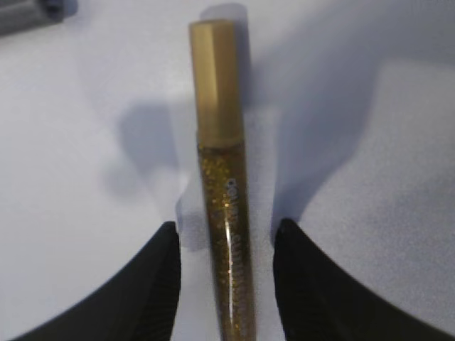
What is the two-direction offset between the gripper axis and the gold glue at (221, 128)?
1. 0 cm left; 4 cm up
2. 0 cm left; 4 cm down
1

